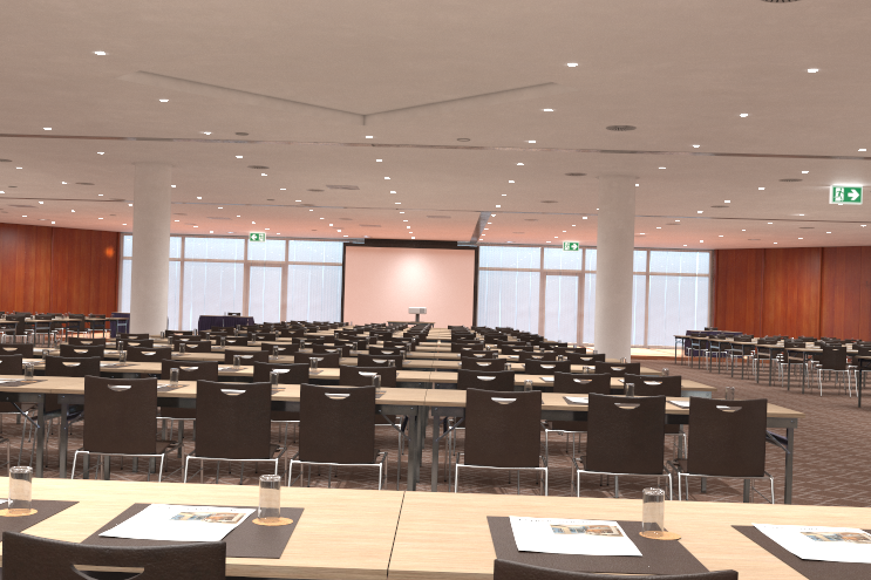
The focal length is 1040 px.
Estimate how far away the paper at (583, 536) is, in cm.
258.3
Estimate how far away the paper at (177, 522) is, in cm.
259.8
